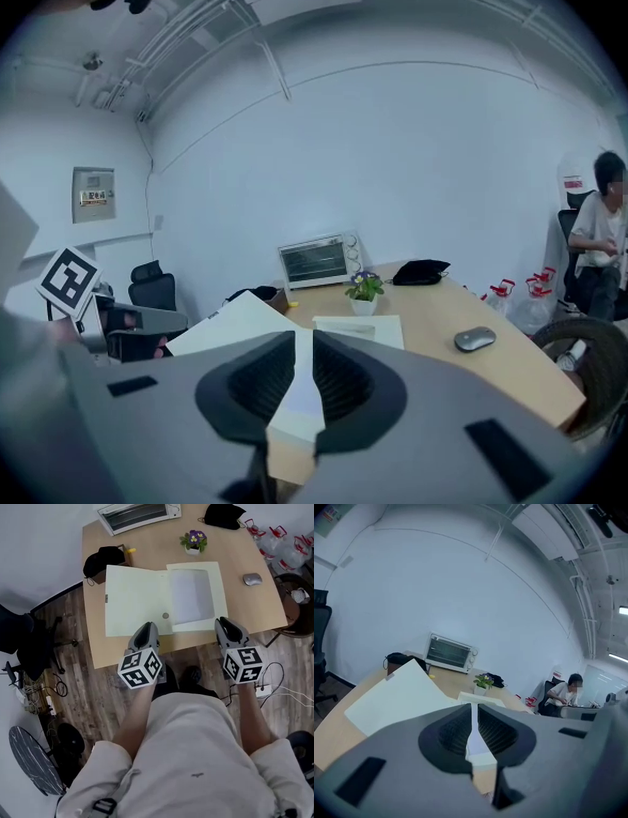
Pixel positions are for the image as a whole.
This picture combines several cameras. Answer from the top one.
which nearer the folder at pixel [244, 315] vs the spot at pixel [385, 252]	folder at pixel [244, 315]
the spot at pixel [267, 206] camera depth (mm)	1064
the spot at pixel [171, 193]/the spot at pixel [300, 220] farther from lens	spot at pixel [171, 193]
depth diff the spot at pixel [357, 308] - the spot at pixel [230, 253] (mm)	-699
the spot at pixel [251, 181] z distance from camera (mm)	1052
